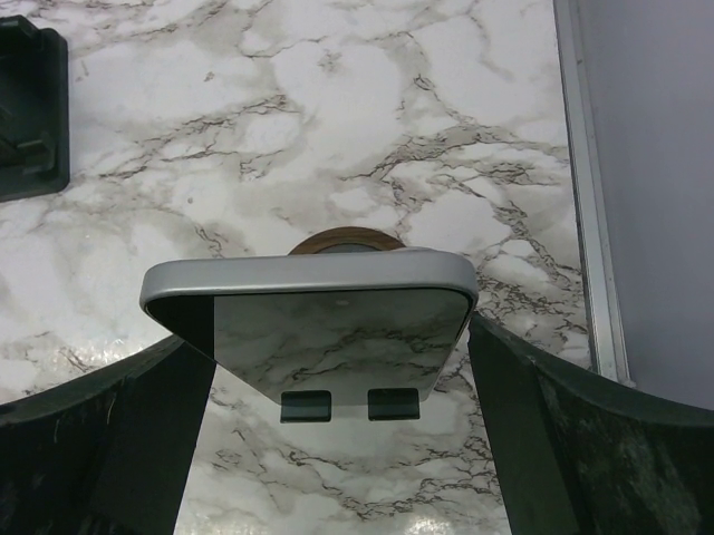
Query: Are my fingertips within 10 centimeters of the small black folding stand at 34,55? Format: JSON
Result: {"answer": false}
